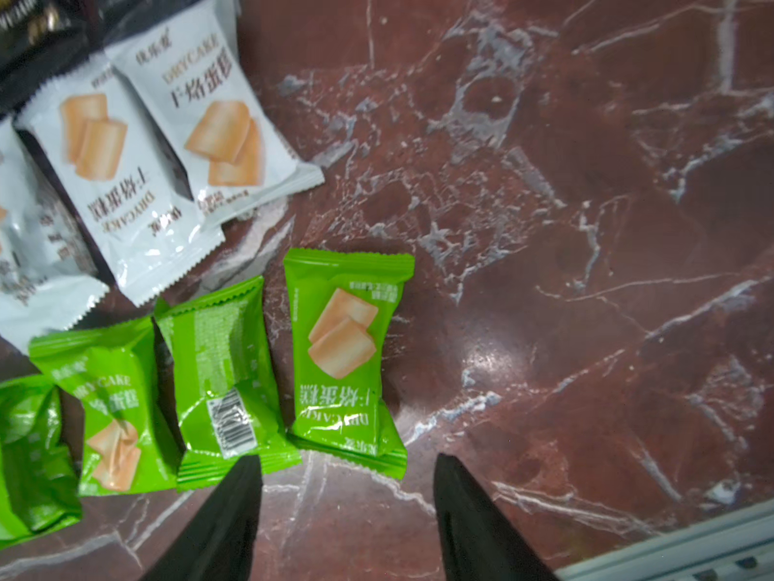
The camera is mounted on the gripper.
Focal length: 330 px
The fingertips would come level with the green cookie packet near <0, 422> after a forward move of 1.5 inches.
The gripper is lined up with the black packet near <20, 41> once it moves 5.2 inches to the left and 4.4 inches up.
The horizontal offset in the image from the tool tip to the green cookie packet near <0, 422> is 5.9 inches to the left.
The gripper's remaining advance to be level with the black packet near <20, 41> is 3.7 inches.
